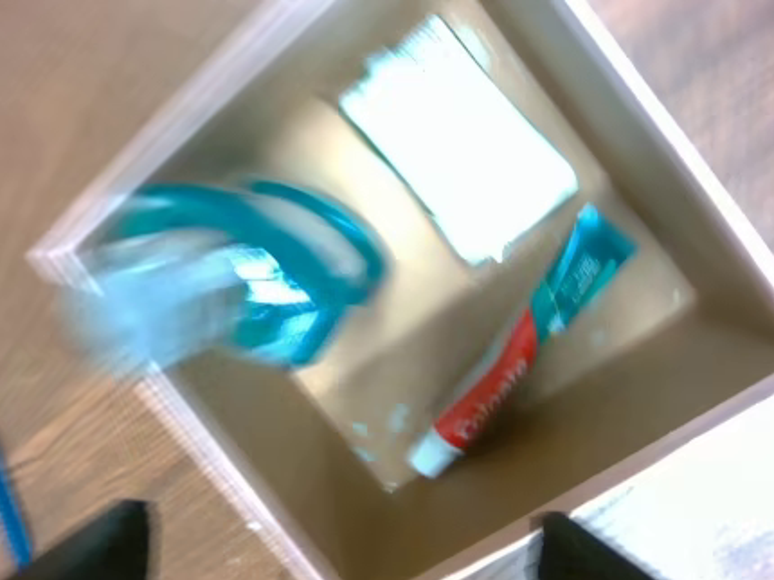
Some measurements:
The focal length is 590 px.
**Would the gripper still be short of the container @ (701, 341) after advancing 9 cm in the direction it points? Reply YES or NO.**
YES

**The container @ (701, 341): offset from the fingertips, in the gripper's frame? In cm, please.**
14.6 to the right, then 3.6 down, then 13.7 forward

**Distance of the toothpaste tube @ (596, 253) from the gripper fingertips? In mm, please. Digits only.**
215

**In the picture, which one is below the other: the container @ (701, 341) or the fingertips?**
the fingertips

